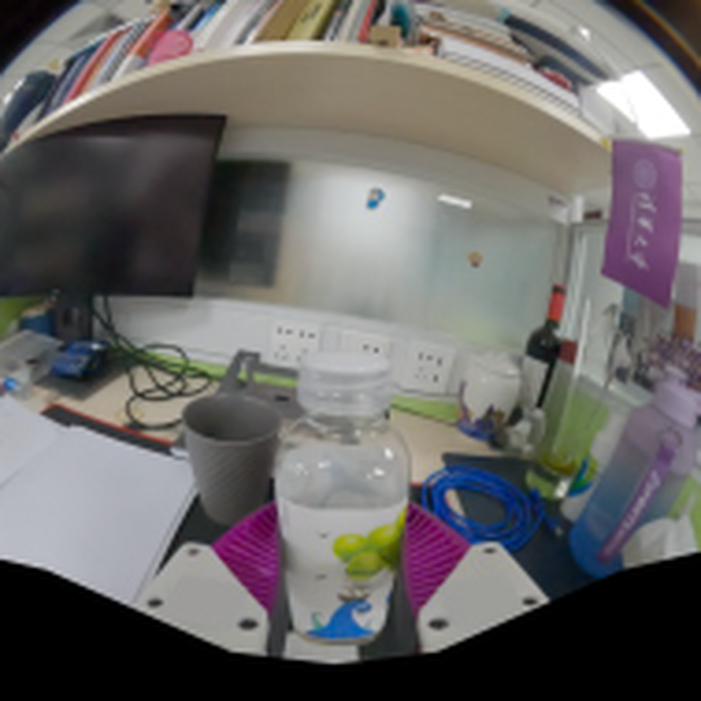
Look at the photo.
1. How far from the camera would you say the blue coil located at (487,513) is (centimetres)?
~31.9 cm
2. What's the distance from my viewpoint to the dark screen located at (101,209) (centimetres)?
~37.0 cm
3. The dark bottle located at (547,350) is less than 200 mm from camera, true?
nope
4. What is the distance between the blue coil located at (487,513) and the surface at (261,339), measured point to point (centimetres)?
~43.7 cm
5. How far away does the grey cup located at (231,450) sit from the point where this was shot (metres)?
~0.212 m
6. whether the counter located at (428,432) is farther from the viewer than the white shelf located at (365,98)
yep
